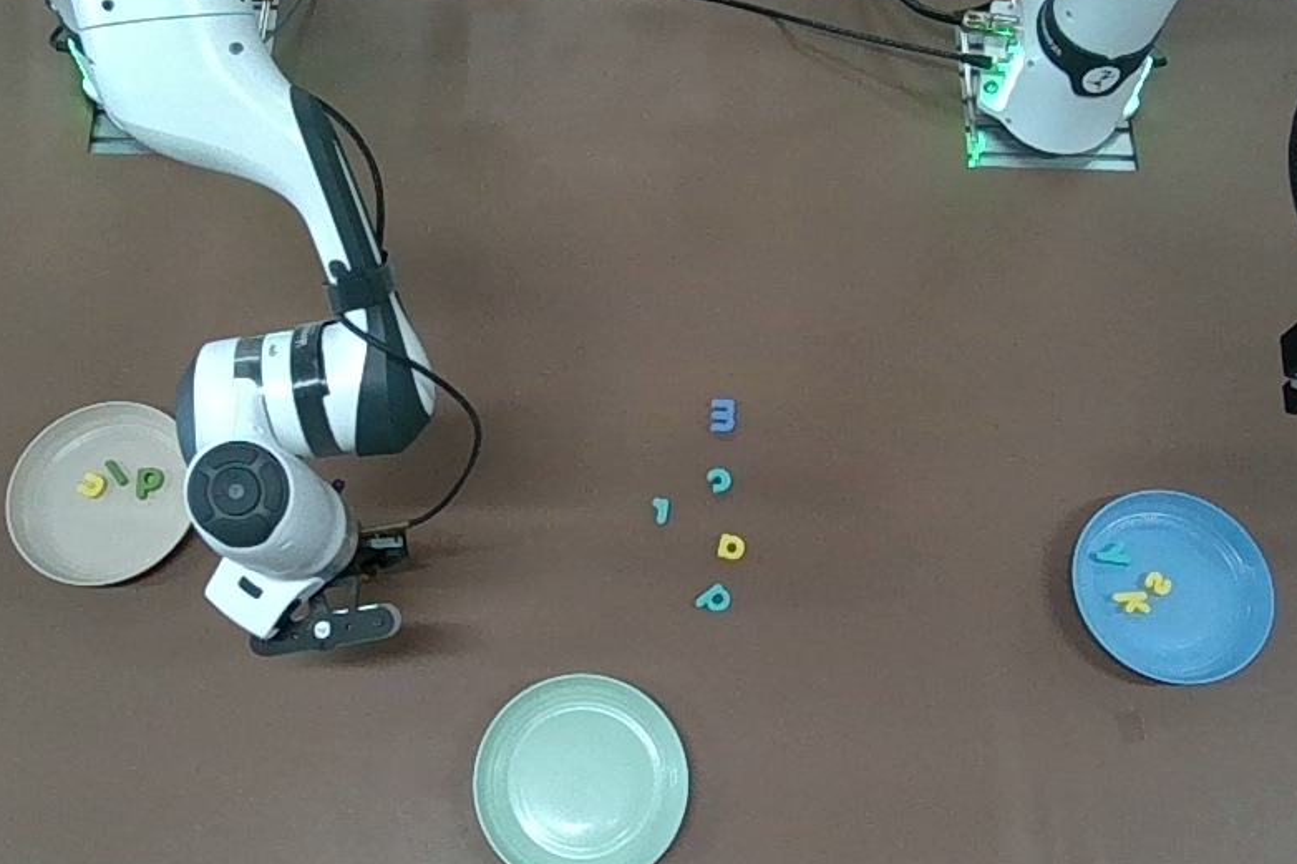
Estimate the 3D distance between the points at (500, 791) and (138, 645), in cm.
39.1
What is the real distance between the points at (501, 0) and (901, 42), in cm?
48.7
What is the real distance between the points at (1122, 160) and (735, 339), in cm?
51.6
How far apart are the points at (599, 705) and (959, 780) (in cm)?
35.1
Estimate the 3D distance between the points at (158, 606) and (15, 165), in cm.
57.8
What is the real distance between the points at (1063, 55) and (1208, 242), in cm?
27.1
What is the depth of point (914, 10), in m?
1.317
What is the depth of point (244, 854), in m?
1.010
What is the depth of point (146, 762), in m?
1.038
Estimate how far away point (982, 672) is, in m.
1.065
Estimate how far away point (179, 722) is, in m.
1.048
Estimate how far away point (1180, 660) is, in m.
1.063
